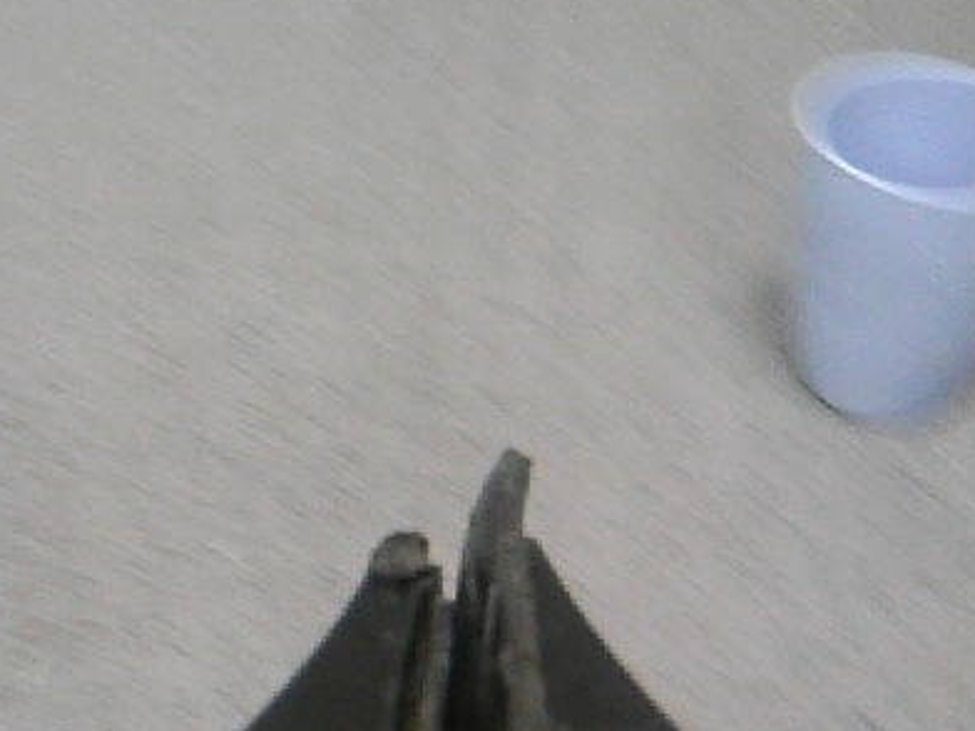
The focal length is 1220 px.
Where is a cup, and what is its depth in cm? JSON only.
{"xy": [914, 237], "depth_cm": 37.1}
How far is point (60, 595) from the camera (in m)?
0.39
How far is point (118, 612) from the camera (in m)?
0.38
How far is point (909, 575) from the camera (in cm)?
38.6
